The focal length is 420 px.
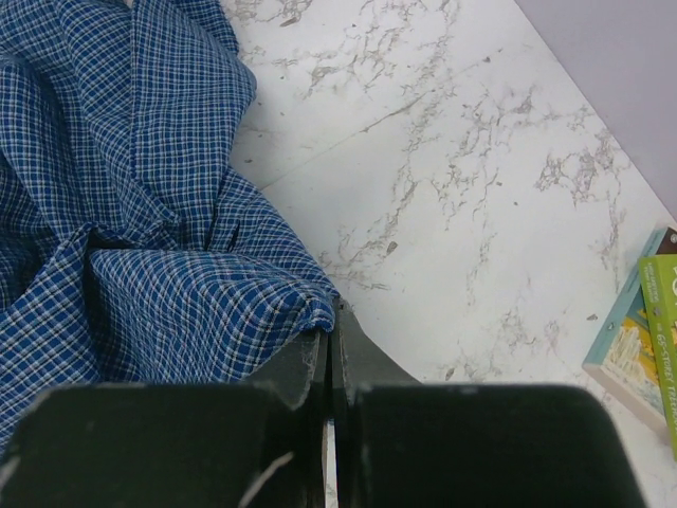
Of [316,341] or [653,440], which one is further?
[653,440]

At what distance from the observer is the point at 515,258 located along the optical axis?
421 mm

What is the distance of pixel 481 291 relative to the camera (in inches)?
15.94

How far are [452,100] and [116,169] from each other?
337 mm

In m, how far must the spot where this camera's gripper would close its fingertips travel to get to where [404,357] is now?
0.244

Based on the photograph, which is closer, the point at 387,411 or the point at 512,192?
the point at 387,411

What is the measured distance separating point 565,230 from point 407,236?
0.183 meters

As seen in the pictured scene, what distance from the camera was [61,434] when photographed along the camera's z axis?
0.031 m

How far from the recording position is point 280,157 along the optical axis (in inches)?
15.18

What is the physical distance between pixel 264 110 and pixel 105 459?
39.5cm

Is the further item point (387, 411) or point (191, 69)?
point (191, 69)

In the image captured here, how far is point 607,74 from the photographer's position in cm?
45.4

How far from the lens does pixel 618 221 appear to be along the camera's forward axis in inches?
18.16

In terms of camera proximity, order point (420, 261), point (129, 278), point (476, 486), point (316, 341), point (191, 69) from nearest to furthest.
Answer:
point (476, 486), point (316, 341), point (129, 278), point (191, 69), point (420, 261)

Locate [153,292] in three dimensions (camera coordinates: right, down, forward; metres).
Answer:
(-0.084, 0.017, 0.189)

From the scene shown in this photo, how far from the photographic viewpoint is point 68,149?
0.293m

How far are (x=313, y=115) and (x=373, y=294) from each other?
0.598ft

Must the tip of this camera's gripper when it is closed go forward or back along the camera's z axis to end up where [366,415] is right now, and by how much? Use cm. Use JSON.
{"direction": "back", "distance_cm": 10.9}

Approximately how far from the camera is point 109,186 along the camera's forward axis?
0.290 m

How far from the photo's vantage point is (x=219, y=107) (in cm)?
30.0

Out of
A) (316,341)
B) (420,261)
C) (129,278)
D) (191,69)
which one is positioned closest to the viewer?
(316,341)

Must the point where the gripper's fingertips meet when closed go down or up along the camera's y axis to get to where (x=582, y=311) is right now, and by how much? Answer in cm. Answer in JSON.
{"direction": "down", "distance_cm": 3.8}

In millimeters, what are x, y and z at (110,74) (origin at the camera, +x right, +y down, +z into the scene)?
(-163, -130, 295)

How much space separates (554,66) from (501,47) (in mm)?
71

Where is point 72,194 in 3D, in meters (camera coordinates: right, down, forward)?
(-0.181, -0.042, 0.281)

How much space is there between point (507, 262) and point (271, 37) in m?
0.327

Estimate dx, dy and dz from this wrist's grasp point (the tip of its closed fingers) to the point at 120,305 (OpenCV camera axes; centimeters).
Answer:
(-10.7, 0.5, 5.8)
